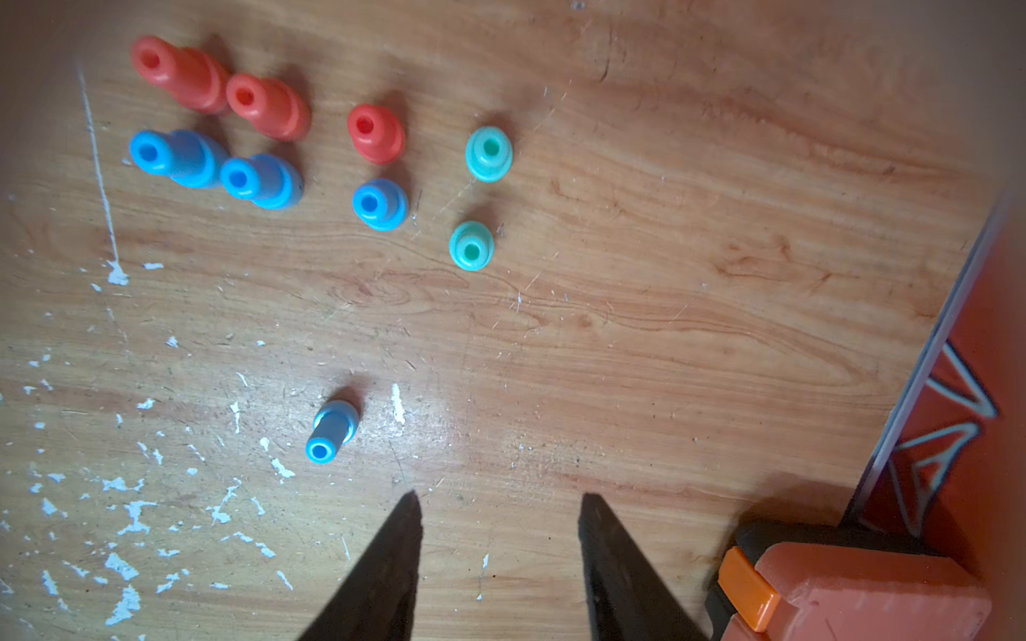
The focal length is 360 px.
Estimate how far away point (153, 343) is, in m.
0.217
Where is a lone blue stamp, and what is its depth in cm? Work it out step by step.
Position in the image: (331, 429)
Endpoints: (313, 423), (348, 441)
Size in pixels = sqrt((348 - 313)^2 + (441 - 423)^2) = 39 px
Actual size ≈ 2.3 cm
Depth = focal length * actual size / size in pixels = 360 * 2.3 / 39 = 21.2 cm
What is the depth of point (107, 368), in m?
0.218
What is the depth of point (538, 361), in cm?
24.3
